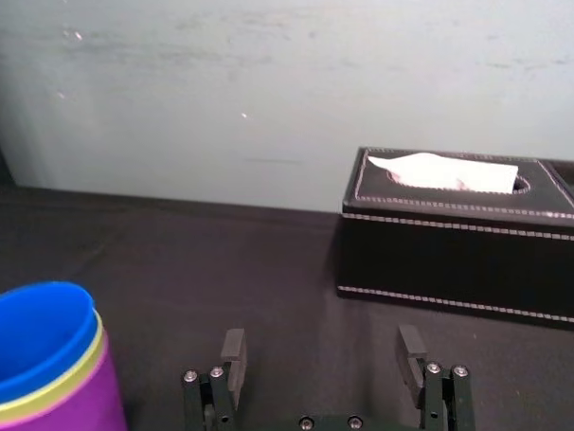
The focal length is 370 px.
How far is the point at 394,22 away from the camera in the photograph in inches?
22.31

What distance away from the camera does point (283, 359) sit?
0.277 m

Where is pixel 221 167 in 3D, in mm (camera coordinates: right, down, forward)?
(-135, -99, 775)

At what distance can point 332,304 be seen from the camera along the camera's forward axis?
32.4cm

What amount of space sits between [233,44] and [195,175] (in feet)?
0.922

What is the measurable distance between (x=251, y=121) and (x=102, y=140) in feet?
1.154

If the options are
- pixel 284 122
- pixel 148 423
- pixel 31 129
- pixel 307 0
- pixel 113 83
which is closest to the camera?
pixel 148 423

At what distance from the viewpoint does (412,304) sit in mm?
313

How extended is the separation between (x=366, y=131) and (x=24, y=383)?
1.989ft

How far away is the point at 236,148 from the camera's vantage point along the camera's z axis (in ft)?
2.442

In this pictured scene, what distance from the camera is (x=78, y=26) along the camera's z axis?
706 millimetres

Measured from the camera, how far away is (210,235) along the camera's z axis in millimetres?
428

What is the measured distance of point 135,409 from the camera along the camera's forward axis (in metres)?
0.246

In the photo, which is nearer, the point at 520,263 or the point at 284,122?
the point at 520,263

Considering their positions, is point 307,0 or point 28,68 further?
point 28,68

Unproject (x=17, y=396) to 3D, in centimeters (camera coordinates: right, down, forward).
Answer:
(-10.8, 7.3, 15.0)

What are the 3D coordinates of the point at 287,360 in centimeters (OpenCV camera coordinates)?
(0.0, 10.8, 27.6)

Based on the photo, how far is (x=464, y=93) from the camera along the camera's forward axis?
1.933 feet

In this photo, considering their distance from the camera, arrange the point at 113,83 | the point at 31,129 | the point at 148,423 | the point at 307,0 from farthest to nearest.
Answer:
the point at 31,129 → the point at 113,83 → the point at 307,0 → the point at 148,423

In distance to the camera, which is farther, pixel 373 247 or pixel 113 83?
pixel 113 83

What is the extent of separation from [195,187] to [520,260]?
2.198 ft

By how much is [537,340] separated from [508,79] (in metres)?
0.444

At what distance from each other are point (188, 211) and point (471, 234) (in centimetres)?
33.3
